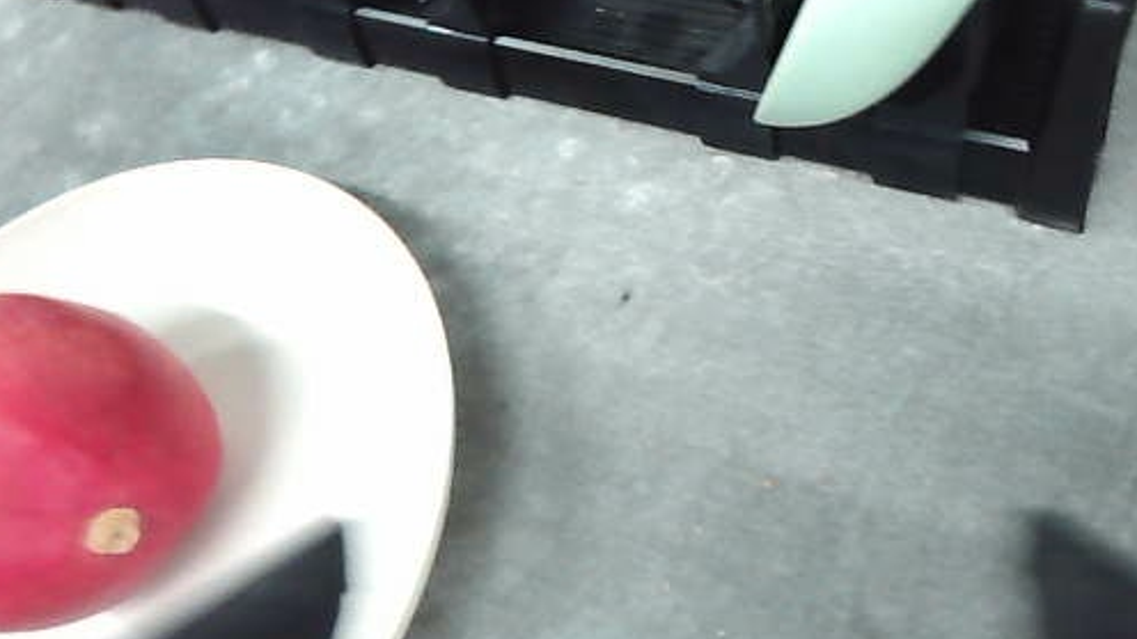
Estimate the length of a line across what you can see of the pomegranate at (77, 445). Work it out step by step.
True size ≈ 7.0 cm
Opposite edges: (77, 305), (77, 614)
Size in pixels = 614 − 305 = 309 px
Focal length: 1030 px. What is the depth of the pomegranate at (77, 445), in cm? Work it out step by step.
Distance from the camera = focal length × true size ÷ size in pixels = 1030 × 7.0 ÷ 309 = 23.3 cm
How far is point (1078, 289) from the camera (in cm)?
25.2
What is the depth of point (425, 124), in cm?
32.6
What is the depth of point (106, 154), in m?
0.351
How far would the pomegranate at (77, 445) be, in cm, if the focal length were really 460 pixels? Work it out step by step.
Distance from the camera = focal length × true size ÷ size in pixels = 460 × 7.0 ÷ 309 = 10.4 cm
